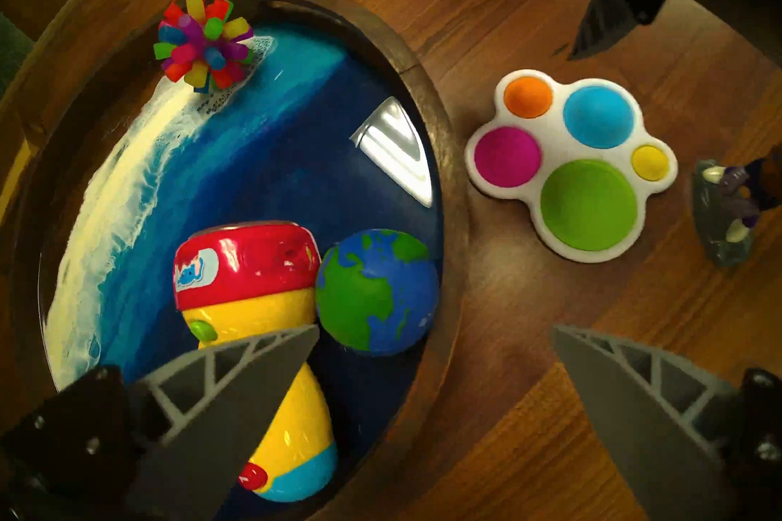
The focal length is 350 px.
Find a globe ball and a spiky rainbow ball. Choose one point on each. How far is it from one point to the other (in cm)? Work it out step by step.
Globe ball: pixel (377, 297), depth: about 15.1 cm
Spiky rainbow ball: pixel (202, 42), depth: about 21.6 cm
Offset across the image: about 21.4 cm
Depth offset = 21.6 - 15.1 = 6.5 cm
Distance = sqrt(offset across the image^2 + depth offset^2) = sqrt(21.4^2 + 6.5^2) = 22.4 cm
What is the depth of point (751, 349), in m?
0.192
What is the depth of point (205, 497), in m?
0.061
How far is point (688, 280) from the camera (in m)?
0.206
